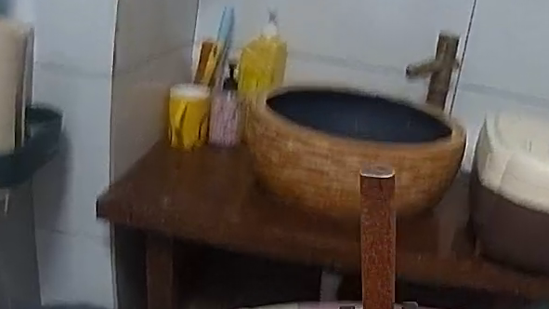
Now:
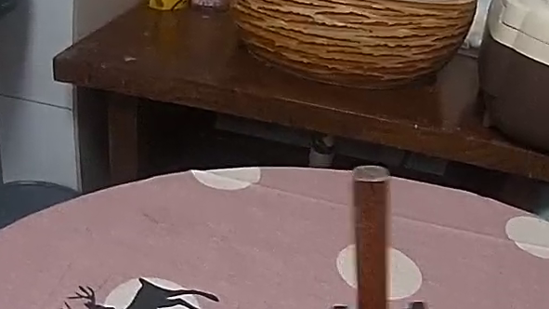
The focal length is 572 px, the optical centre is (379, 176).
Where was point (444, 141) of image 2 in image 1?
[441, 267]
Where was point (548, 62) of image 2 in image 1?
[528, 203]
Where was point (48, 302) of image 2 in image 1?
out of view
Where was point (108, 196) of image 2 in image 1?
out of view
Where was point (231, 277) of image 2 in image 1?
out of view
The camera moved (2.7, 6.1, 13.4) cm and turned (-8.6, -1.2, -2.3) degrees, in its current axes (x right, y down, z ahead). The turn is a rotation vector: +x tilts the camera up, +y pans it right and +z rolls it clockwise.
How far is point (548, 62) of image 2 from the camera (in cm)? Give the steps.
Match in image 1: (528, 203)
Lens distortion: too large to triangulate
Estimated depth: about 66.0 cm
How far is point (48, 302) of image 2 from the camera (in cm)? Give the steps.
Match in image 1: out of view, so can't triangulate
Estimated depth: about 35.3 cm
